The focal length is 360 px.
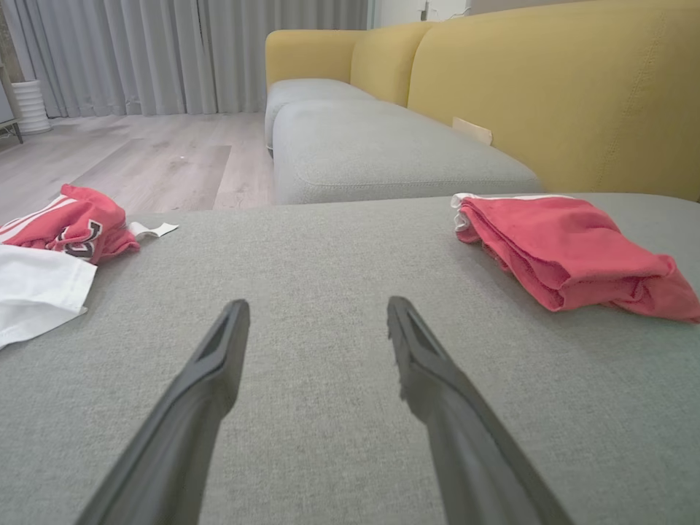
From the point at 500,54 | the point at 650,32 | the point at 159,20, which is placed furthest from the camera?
the point at 159,20

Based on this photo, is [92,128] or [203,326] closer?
[203,326]

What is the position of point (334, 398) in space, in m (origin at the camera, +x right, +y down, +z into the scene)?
(-0.010, 0.085, 0.219)

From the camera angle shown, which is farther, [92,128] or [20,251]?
[92,128]

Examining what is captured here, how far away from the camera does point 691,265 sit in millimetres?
382

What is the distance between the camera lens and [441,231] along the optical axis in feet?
1.346

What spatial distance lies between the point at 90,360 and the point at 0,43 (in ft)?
11.808

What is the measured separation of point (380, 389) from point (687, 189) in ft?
3.038

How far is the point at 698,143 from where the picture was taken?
28.88 inches

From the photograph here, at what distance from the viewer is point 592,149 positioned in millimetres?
752

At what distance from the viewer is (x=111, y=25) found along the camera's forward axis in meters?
2.985

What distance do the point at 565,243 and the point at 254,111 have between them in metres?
3.798

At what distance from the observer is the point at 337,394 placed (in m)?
0.221

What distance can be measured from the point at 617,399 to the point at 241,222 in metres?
0.391

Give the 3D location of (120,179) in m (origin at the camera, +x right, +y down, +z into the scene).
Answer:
(-1.162, -0.428, 1.708)

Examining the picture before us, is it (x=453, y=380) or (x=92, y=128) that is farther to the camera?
(x=92, y=128)

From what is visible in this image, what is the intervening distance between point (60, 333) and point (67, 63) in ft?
13.558

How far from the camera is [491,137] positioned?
1063mm

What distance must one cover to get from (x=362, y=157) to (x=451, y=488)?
2.498 feet

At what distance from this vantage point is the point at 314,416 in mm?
208

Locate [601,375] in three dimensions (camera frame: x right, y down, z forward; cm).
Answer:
(17.2, 7.7, 25.1)

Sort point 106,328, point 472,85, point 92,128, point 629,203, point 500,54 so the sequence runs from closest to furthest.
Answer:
point 106,328, point 629,203, point 500,54, point 472,85, point 92,128

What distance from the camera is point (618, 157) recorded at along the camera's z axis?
0.731 m
